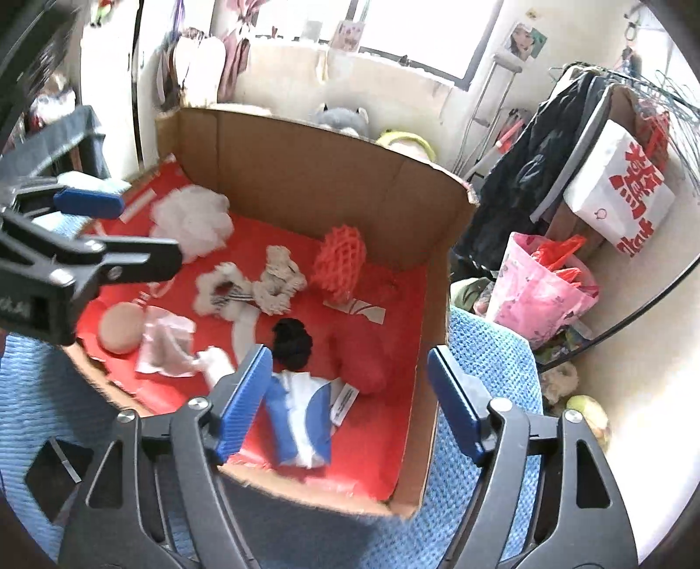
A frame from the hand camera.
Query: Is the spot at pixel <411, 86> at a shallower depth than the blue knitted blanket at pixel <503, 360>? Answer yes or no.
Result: No
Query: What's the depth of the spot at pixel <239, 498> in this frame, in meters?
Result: 0.139 m
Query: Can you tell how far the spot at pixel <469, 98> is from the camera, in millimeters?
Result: 1188 mm
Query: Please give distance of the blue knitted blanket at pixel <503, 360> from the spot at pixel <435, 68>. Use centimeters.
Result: 168.3 cm
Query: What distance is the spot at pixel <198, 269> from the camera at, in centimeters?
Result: 25.7 cm
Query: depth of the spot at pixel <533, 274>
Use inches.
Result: 23.5 in
